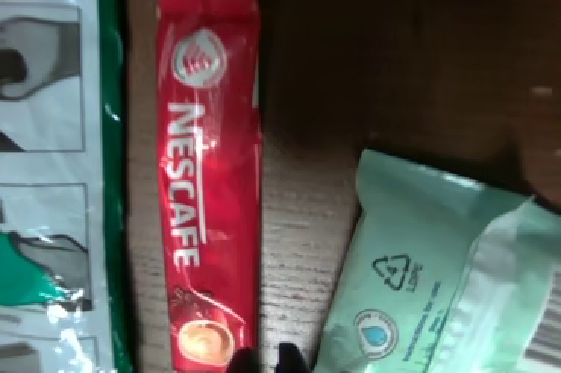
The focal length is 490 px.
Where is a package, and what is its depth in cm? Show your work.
Location: (208, 119)
Endpoints: (161, 208), (259, 207)
Apparent size = √((259 − 161)² + (208 − 207)²) = 98 px
Physical size ≈ 2.8 cm
Depth = focal length × physical size ÷ apparent size = 490 × 2.8 ÷ 98 = 14.0 cm
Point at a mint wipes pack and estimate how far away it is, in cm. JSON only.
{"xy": [498, 293], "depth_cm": 12.3}
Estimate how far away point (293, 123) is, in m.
0.139
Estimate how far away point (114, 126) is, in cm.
14.0
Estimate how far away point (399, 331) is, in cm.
12.6
